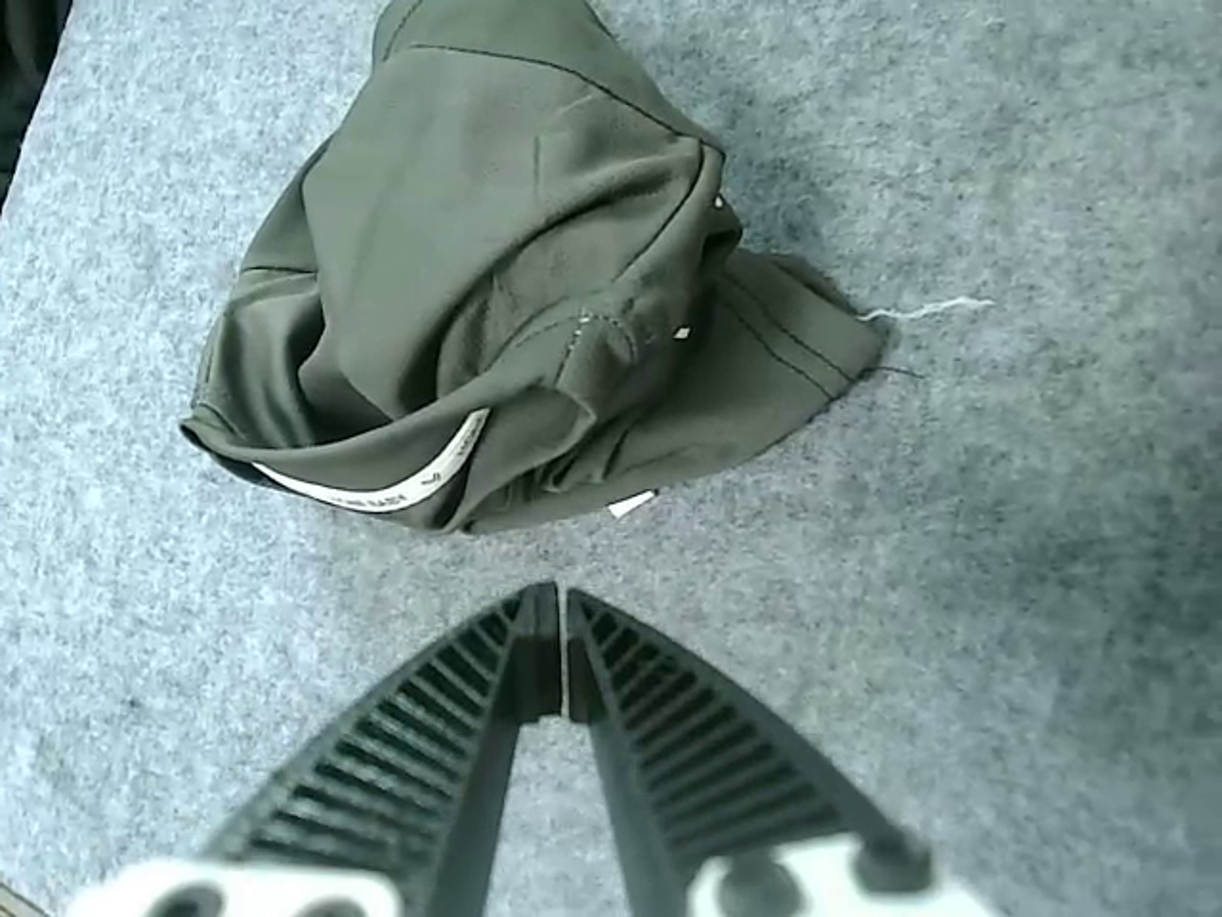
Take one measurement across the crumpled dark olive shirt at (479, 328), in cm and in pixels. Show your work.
Real span ≈ 13.3 cm
Edges: (302, 496), (696, 125)
Apparent span = √((696 − 302)² + (496 − 125)²) = 541 px
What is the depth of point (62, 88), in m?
0.376
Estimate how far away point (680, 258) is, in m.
0.175
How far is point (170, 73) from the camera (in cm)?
35.0
